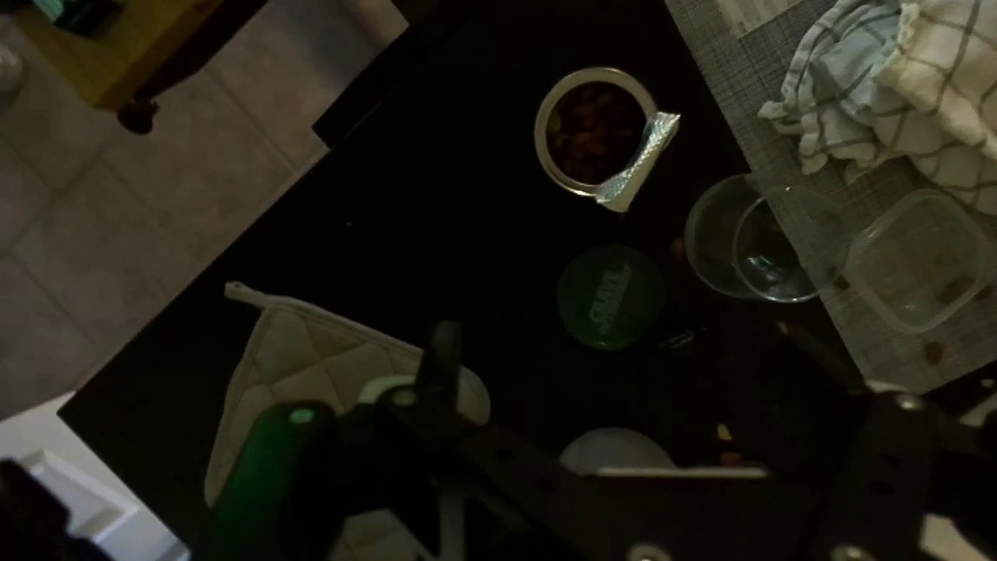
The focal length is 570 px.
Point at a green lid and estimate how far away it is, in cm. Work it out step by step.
Position in the image: (611, 287)
Opposite edges: (572, 335), (645, 257)
Apparent size = √((645 - 572)² + (335 - 257)²) = 107 px
Physical size ≈ 8.6 cm
Depth = focal length × physical size / apparent size = 570 × 8.6 / 107 = 45.8 cm
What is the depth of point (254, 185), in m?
1.214
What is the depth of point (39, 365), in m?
1.334
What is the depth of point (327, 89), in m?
1.168
